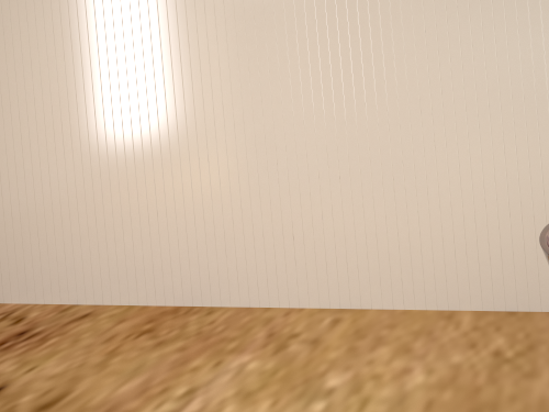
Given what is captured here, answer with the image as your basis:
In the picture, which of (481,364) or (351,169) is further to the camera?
(351,169)

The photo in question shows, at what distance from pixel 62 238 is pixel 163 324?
84 centimetres

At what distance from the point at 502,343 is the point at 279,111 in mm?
1455

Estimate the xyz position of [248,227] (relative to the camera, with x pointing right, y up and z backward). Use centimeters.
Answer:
(-13, -10, -482)

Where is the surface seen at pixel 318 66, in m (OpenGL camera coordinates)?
(0.21, 0.65, -4.55)

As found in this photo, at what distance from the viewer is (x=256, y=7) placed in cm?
459

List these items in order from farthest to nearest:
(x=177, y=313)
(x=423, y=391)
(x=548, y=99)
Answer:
(x=177, y=313)
(x=548, y=99)
(x=423, y=391)

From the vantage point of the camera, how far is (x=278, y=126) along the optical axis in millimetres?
4673

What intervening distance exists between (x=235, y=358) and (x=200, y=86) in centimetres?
137

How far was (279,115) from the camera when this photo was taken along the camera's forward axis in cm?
466

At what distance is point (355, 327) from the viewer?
443cm

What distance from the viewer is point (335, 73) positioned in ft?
14.9

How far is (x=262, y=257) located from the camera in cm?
482

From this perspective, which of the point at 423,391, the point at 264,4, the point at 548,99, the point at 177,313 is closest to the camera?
the point at 423,391

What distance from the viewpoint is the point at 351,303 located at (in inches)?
186

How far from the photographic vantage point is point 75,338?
4604 millimetres

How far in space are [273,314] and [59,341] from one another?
1.00m

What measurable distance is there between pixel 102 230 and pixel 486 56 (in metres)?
2.14

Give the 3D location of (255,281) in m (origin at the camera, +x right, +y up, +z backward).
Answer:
(-0.10, -0.36, -4.86)

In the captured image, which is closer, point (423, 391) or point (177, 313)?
point (423, 391)

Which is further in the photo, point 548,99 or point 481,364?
point 548,99

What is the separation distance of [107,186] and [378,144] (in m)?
1.45

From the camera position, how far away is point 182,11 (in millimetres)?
4715
